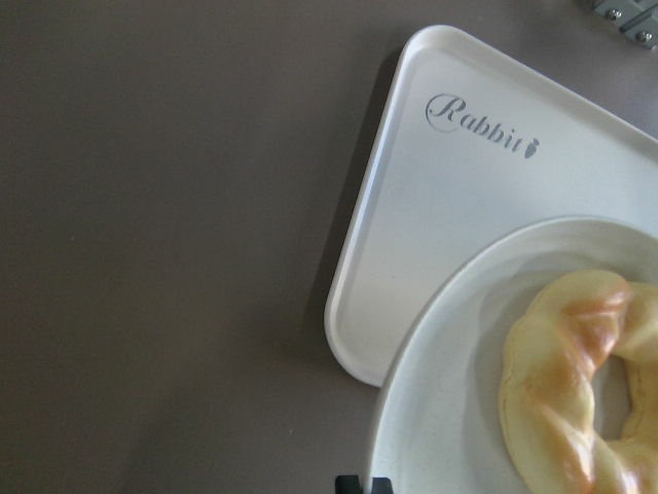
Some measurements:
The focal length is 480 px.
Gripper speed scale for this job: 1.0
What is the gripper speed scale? The gripper speed scale is 1.0.
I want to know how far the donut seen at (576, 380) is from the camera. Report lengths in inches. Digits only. 6.7
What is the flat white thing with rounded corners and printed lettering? It is a white tray with the word "Rabbit" printed on it.
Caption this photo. A twisted, ring-shaped pastry sits in a white dish beside a white tray on a dark grey surface.
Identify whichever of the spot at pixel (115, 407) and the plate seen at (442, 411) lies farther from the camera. spot at pixel (115, 407)
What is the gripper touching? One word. Dish
